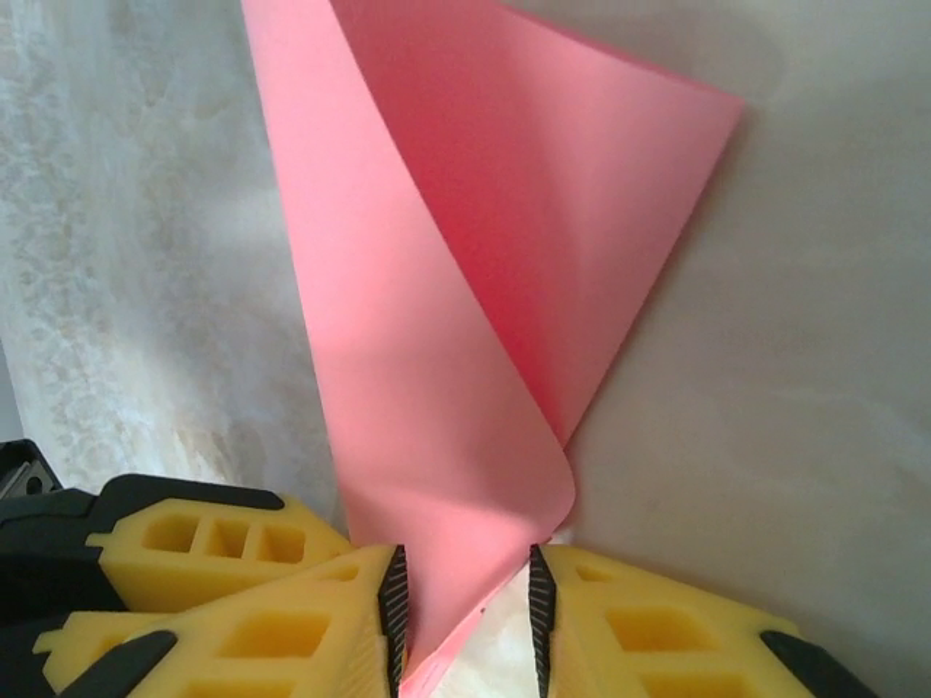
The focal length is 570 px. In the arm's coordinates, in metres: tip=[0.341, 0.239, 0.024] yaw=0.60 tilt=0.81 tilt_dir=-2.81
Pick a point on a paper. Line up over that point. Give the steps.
Paper: pixel (437, 335)
Spot straight below the gripper: (503, 550)
Error right in the picture ≈ -0.011 m
Error up in the picture ≈ 0.037 m
Picture right, in the arm's axes = (cos(yaw), sin(yaw)) = (cos(0.60), sin(0.60)) = (0.825, 0.565)
Picture up, in the arm's axes = (-sin(yaw), cos(yaw)) = (-0.565, 0.825)
Move = error right · picture right + error up · picture up = -0.011 · (0.825, 0.565) + 0.037 · (-0.565, 0.825) = (-0.030, 0.024) m
New position = tip + move = (0.341, 0.239) + (-0.030, 0.024) = (0.311, 0.263) m
Distance to move = √((-0.030)² + 0.024²) = 0.038 m
Already lined up (within 0.02 m)? 0.038 ≥ 0.02, so no
